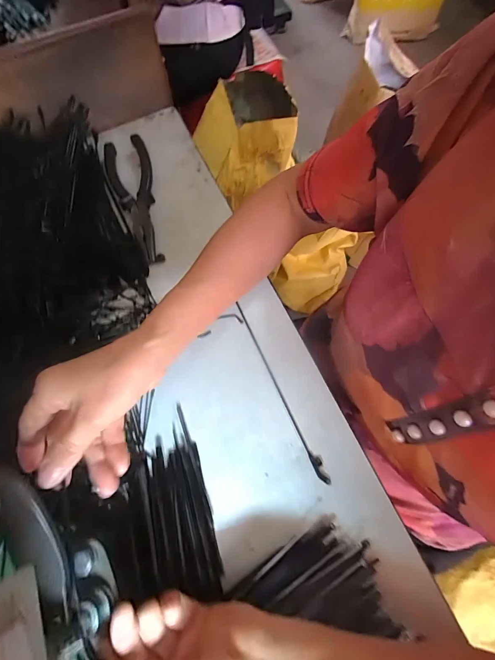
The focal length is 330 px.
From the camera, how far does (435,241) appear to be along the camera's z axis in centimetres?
20.2

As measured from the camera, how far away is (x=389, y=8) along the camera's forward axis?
1.342m

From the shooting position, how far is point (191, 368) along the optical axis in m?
0.337

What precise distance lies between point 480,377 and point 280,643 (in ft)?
0.634

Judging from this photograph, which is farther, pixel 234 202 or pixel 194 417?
pixel 234 202

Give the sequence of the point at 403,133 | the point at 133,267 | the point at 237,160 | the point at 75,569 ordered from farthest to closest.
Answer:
the point at 237,160
the point at 133,267
the point at 75,569
the point at 403,133

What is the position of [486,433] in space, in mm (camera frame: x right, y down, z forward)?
(145, 61, 213)

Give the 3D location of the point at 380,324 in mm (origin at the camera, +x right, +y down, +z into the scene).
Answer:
(99, -6, 250)

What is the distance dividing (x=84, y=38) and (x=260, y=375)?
0.418 m

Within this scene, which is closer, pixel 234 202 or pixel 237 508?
pixel 237 508

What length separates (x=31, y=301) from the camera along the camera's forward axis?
0.313m

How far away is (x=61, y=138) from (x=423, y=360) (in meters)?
0.489

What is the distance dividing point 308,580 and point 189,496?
0.111 meters

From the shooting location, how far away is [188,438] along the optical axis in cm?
32.0

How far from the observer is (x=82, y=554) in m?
0.262

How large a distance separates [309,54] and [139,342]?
186.4cm

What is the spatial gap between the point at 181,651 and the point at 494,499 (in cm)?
21.8

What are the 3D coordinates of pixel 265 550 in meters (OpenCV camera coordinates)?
(0.014, 0.174, 0.292)

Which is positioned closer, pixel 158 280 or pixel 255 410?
pixel 255 410

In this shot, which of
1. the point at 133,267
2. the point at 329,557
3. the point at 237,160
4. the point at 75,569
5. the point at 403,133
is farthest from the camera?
the point at 237,160

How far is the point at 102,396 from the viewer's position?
0.230m

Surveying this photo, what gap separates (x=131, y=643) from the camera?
229 mm

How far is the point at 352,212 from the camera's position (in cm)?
27.3
